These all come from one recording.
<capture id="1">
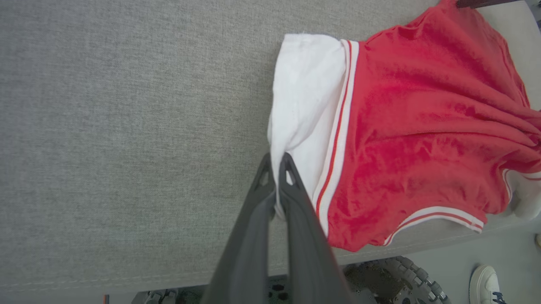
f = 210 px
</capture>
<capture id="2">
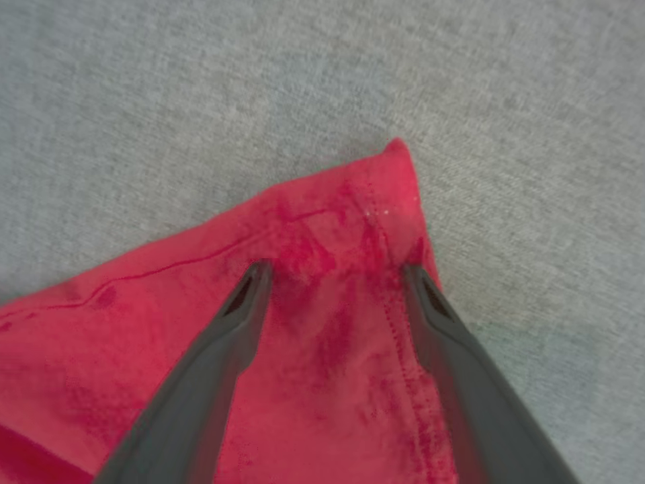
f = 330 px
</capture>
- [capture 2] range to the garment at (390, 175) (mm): 93
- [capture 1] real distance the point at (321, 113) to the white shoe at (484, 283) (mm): 1054
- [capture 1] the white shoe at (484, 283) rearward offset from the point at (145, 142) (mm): 551
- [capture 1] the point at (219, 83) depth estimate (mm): 148
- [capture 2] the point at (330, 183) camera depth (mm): 95
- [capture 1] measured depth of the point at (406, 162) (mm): 190
